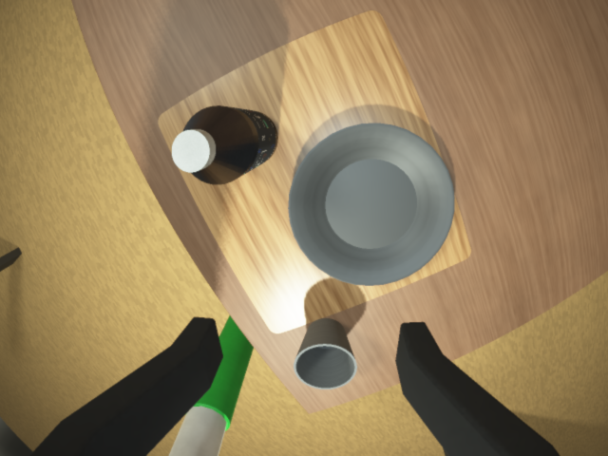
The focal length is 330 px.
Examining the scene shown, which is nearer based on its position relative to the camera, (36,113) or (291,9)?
(291,9)

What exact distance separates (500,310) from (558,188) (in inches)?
8.18

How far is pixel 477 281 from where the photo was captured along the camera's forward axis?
42.1cm

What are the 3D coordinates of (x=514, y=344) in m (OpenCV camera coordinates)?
(0.979, 0.556, 1.243)

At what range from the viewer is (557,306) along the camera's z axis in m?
1.167

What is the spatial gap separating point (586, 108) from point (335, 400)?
0.622 m

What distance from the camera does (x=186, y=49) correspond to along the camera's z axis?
0.356 metres

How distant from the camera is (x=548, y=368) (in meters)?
1.284

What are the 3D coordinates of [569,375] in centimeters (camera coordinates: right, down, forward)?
(151.0, 86.9, 130.0)

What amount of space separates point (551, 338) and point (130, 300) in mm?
2022

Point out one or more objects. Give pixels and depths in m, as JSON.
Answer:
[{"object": "bottle", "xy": [224, 143], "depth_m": 0.240}, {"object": "cup", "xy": [325, 359], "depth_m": 0.449}, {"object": "plate", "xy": [371, 204], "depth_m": 0.395}]

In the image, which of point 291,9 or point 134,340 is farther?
point 134,340

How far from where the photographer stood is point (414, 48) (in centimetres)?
33.5

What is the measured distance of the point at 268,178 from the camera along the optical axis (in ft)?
1.309

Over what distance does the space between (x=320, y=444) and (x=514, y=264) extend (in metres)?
1.613

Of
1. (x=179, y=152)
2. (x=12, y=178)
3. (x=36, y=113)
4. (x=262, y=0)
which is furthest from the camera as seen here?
(x=12, y=178)

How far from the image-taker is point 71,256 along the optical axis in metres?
1.284

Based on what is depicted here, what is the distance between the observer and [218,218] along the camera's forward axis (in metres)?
0.421
